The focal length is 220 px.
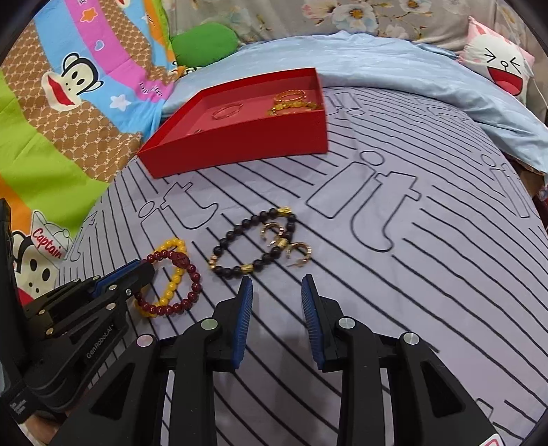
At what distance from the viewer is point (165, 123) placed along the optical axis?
0.942 feet

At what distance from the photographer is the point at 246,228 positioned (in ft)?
0.586

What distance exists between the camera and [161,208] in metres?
0.226

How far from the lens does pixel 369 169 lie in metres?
0.191

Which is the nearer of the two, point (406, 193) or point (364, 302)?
point (364, 302)

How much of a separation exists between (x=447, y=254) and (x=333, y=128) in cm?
19.7

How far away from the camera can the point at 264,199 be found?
195mm

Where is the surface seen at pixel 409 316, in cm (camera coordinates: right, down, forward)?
(8.5, 5.8, 10.7)

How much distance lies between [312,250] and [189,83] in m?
0.646

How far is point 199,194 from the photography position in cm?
22.3

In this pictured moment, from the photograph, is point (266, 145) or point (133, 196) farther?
point (133, 196)

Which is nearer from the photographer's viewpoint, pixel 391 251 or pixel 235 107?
pixel 391 251

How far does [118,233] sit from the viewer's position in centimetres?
22.2

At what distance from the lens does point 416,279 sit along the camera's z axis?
0.392ft

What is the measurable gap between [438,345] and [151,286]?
0.739ft

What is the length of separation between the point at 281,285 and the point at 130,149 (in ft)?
1.471

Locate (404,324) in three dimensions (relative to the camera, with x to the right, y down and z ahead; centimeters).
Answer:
(8.1, 6.2, 10.5)
